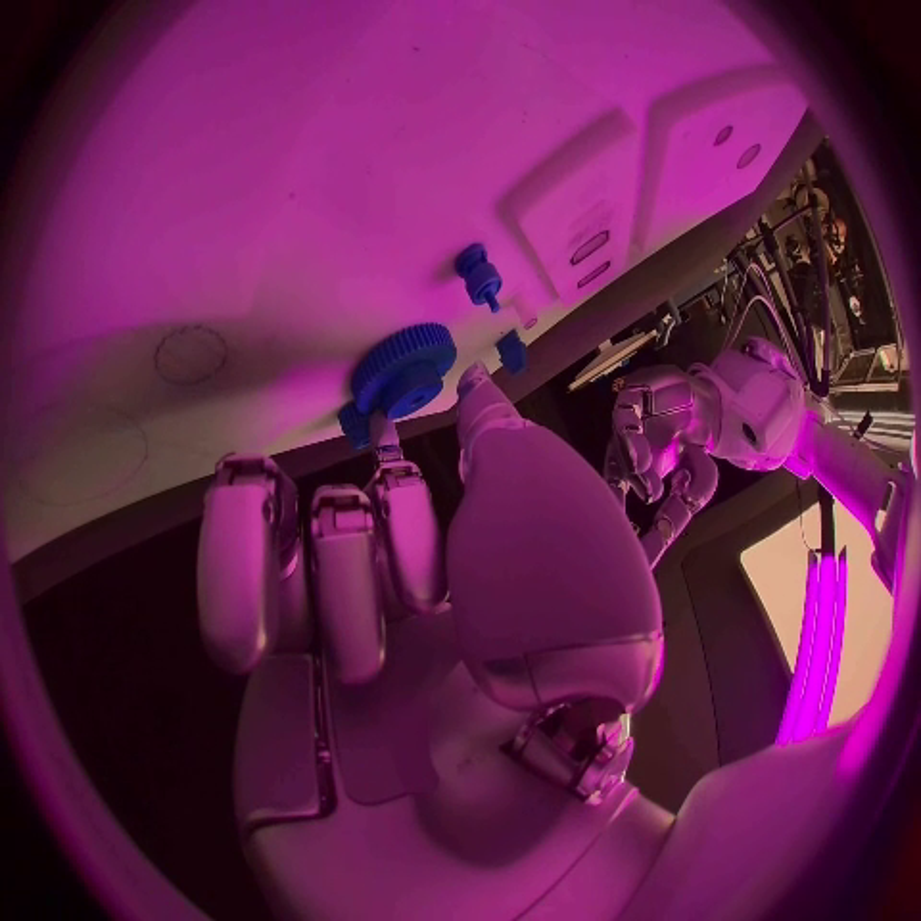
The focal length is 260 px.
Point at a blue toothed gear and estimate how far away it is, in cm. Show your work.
Location: (403, 373)
Opposite edges: (355, 405), (451, 341)
Apparent size = √((451 − 355)² + (405 − 341)²) = 115 px
Physical size ≈ 5.3 cm
Depth = focal length × physical size / apparent size = 260 × 5.3 / 115 = 12.0 cm
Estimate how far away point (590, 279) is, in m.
0.134
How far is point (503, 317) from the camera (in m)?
0.151
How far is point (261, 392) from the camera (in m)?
0.086
